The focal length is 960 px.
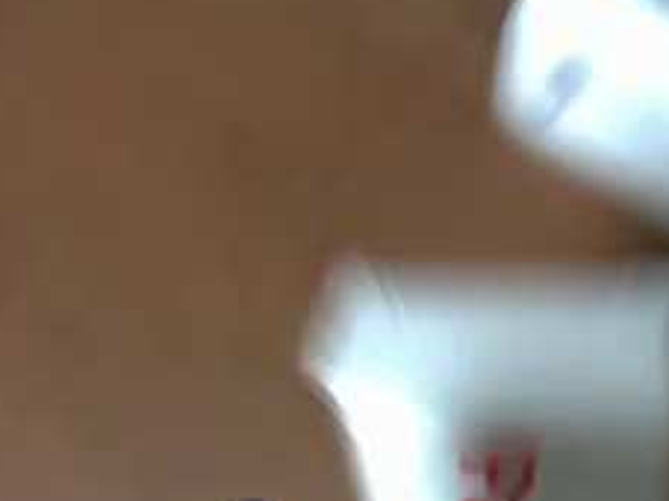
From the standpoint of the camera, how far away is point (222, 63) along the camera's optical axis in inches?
12.49

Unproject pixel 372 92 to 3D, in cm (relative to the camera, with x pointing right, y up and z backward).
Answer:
(1.3, 5.0, -30.5)

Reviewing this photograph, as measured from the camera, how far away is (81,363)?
0.961 ft

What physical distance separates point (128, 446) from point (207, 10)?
0.142 m

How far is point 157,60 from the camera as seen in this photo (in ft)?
1.054

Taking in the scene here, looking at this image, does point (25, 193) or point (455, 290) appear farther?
point (25, 193)

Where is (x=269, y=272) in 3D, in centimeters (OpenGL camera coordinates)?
(-1.8, -0.6, -29.2)

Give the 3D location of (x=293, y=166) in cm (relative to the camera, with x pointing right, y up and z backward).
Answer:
(-1.1, 2.6, -30.2)

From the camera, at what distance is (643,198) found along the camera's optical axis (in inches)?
10.39

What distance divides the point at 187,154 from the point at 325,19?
63 millimetres

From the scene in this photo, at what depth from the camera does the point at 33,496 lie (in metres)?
0.283

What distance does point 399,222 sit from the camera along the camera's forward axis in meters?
0.290

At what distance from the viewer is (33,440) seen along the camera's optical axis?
0.946 feet

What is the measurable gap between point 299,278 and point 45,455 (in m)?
0.086

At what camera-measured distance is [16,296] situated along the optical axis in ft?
0.995

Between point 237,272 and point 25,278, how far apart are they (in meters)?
0.064

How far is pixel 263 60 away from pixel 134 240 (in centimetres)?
7.0

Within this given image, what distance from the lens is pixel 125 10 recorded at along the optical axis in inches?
12.97

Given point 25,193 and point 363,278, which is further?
point 25,193

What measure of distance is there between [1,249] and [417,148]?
129mm
